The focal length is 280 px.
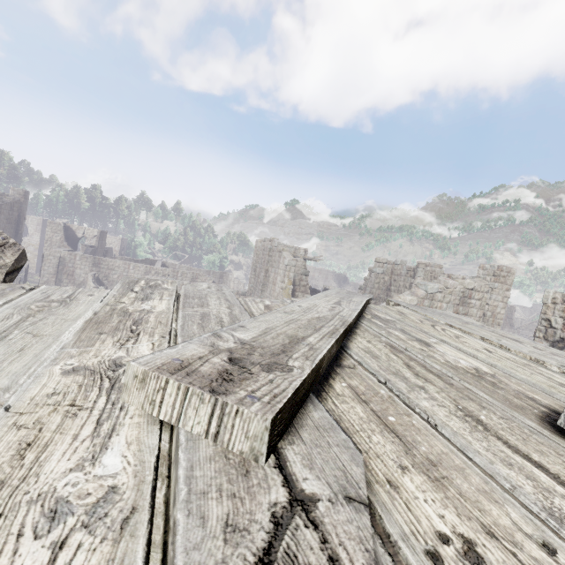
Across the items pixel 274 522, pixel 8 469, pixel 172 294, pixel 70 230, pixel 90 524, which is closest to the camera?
pixel 274 522

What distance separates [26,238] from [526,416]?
2905 inches

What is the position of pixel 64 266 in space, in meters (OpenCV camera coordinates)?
(-22.29, -1.67, 28.94)

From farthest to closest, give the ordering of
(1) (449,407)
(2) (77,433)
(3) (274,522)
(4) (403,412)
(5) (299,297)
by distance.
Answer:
1. (5) (299,297)
2. (1) (449,407)
3. (4) (403,412)
4. (2) (77,433)
5. (3) (274,522)

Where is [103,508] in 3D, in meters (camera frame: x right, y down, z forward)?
(-0.47, 0.59, 0.74)

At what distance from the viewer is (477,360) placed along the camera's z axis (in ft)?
7.63

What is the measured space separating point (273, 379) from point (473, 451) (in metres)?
0.97

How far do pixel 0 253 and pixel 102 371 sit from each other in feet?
8.04

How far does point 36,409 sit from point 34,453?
0.82ft

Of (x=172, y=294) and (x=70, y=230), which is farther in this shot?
(x=70, y=230)

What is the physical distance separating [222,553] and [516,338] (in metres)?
3.59

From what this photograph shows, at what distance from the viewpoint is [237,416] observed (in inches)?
32.1

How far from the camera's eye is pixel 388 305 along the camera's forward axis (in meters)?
3.91

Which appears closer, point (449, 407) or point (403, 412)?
point (403, 412)

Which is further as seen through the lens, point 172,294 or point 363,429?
point 172,294

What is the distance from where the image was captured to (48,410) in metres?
1.06

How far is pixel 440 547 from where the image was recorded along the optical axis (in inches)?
31.7

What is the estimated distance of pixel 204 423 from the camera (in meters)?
0.86

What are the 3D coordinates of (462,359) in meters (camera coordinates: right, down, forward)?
(1.46, 0.63, 2.29)

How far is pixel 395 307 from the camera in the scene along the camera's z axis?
3861 mm

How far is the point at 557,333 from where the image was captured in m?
9.16

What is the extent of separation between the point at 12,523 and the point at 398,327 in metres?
2.94

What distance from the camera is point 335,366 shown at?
1833 mm
